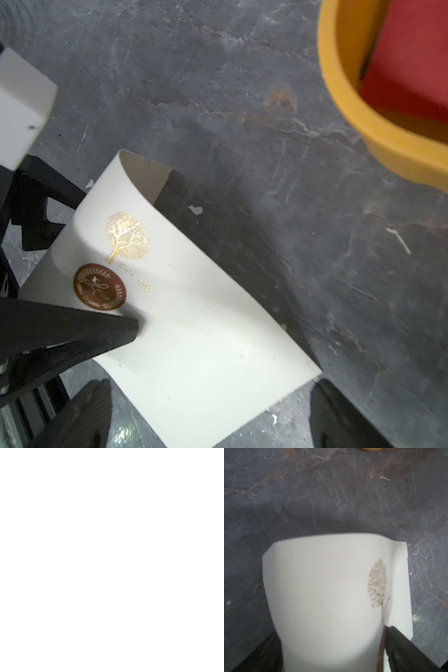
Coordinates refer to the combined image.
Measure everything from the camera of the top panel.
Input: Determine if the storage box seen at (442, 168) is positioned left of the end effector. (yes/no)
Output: no
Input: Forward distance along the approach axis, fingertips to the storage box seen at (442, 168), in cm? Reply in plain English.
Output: The forward distance from the fingertips along the gripper's axis to the storage box seen at (442, 168) is 1.3 cm.
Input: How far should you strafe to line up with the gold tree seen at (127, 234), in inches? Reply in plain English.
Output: The off-center distance of the gold tree seen at (127, 234) from the gripper centerline is 1.7 in to the left.
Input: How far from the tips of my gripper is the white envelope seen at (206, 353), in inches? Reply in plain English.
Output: Distance from the claw tips to the white envelope seen at (206, 353) is estimated at 2.4 in.
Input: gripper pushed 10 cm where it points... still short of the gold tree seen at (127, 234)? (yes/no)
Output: no
